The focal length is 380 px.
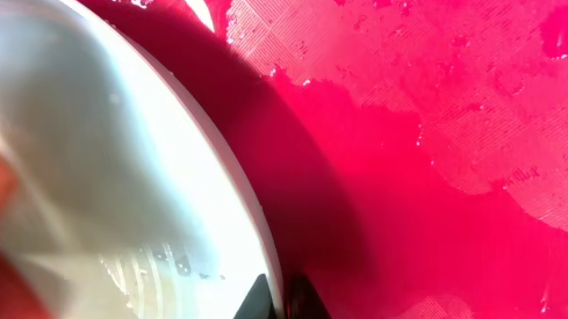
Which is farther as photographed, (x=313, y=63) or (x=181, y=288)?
(x=181, y=288)

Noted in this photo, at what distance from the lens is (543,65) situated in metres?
0.067

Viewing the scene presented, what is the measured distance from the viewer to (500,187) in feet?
0.247

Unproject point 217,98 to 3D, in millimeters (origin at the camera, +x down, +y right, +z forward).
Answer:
(-15, -16, 92)

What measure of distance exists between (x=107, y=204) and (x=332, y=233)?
0.066 metres

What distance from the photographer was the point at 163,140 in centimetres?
9.8

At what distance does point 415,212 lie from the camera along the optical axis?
8.3 cm

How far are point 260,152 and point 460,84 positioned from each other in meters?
0.046

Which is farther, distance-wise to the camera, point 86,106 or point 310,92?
point 86,106

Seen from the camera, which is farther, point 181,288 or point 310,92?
point 181,288

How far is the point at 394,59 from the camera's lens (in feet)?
0.250

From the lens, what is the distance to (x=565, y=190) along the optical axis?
71mm

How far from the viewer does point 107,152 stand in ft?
0.347

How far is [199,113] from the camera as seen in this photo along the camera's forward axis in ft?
0.307

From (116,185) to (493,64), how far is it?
0.098 m

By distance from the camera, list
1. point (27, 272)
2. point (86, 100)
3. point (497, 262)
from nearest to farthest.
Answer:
point (497, 262) < point (86, 100) < point (27, 272)

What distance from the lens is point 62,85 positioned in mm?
105

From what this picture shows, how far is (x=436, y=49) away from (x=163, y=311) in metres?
0.102

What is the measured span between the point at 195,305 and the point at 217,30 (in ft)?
0.248

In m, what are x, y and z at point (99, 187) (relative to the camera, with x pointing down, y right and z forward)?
(0.008, -0.054, 0.110)

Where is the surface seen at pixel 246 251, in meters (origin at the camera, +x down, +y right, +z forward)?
(0.023, -0.010, 0.097)

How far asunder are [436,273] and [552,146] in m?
0.035

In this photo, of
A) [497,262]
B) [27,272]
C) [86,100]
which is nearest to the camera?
[497,262]
